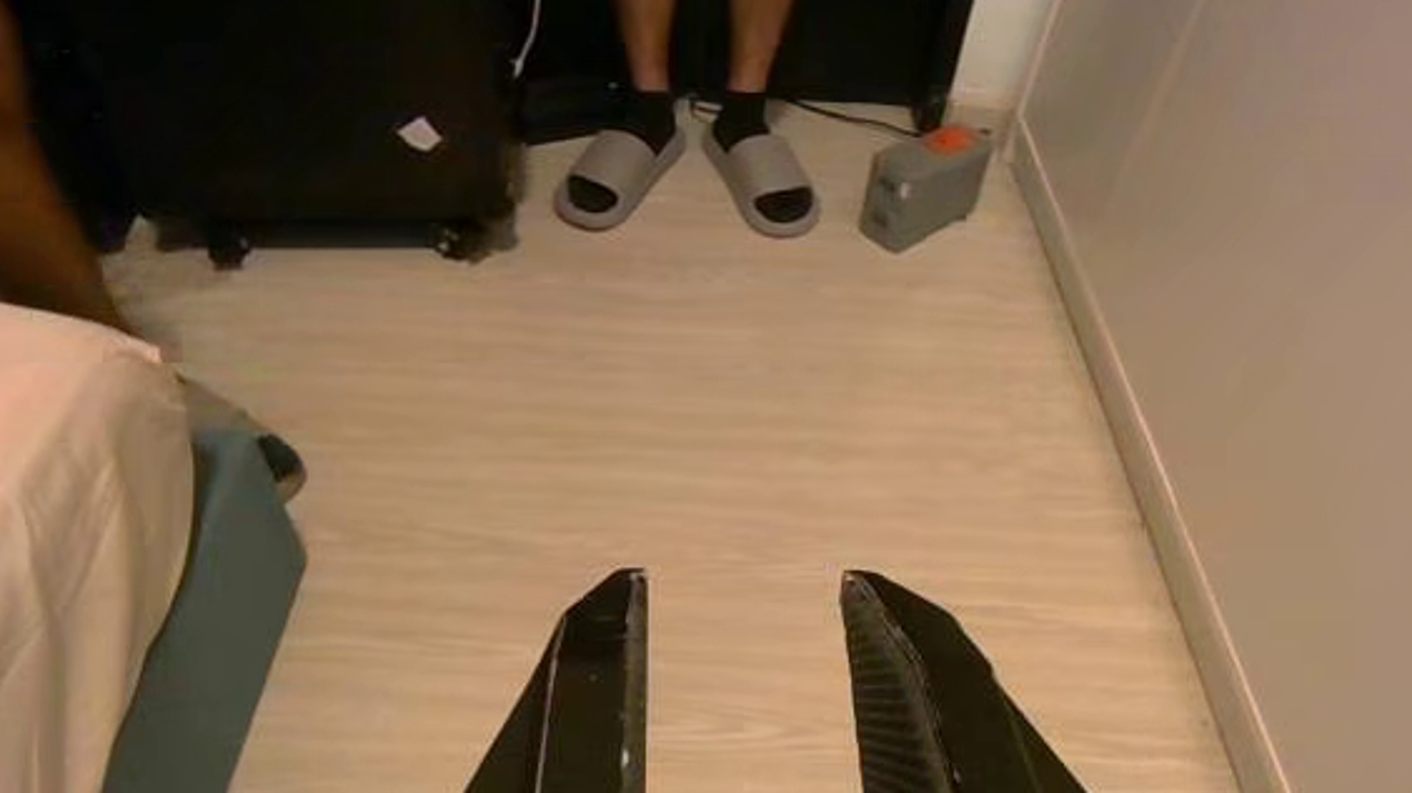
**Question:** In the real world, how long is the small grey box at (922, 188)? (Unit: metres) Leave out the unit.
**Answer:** 0.191

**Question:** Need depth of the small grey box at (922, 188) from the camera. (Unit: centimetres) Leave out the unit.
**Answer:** 134.8

